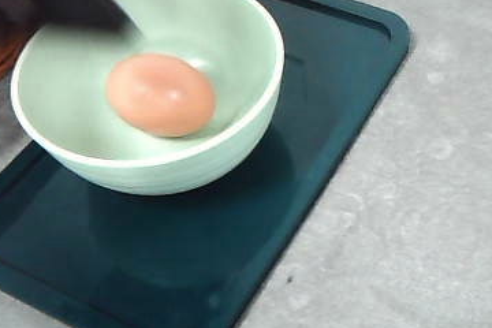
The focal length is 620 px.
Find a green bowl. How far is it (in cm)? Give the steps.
Position in the image: (174, 167)
Endpoints: (11, 86), (279, 86)
Apparent size = 279 - 11 = 268 px
Actual size: about 12.8 cm
Depth = focal length * actual size / apparent size = 620 * 12.8 / 268 = 29.6 cm
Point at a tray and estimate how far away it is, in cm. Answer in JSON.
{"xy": [183, 289], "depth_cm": 30.6}
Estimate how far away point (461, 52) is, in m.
0.389
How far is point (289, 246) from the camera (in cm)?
32.1
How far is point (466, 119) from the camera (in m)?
0.360
